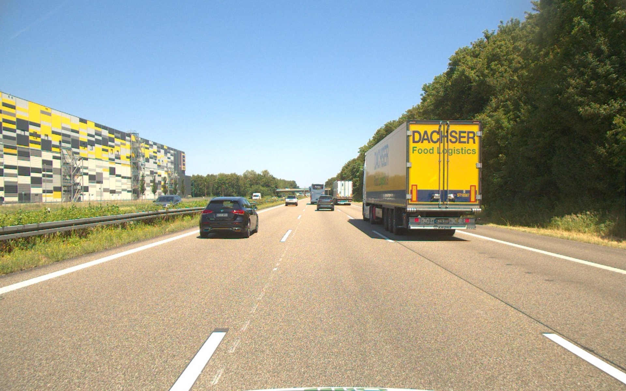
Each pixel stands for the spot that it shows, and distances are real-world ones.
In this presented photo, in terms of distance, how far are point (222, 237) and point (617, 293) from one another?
13641 millimetres

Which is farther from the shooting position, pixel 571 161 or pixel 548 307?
pixel 571 161

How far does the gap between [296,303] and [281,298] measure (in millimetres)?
389

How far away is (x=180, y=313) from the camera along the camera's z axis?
22.6ft

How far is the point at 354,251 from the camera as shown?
14507 millimetres

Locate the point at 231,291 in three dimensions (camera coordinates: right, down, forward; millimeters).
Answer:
(-1389, 1531, 8490)

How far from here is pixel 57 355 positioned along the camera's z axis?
201 inches

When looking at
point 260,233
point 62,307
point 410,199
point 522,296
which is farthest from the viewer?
point 260,233

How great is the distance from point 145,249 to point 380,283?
8179 millimetres

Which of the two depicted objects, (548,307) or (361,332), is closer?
(361,332)

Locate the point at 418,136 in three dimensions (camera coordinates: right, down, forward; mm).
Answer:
(3268, -1727, 17166)

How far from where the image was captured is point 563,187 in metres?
27.7

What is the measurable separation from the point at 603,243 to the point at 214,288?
14.1 m

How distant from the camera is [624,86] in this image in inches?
937

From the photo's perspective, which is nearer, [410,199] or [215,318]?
[215,318]

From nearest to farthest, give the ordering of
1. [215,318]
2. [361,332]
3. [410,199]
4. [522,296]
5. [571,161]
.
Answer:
1. [361,332]
2. [215,318]
3. [522,296]
4. [410,199]
5. [571,161]

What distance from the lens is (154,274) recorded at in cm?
1029

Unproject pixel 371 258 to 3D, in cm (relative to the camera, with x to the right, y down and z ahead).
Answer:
(130, 155, 1290)

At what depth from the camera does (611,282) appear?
9.37 m

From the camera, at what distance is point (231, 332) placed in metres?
5.93

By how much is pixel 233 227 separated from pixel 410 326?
11357 millimetres

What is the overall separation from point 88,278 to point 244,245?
277 inches

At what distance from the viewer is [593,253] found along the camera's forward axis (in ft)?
46.9
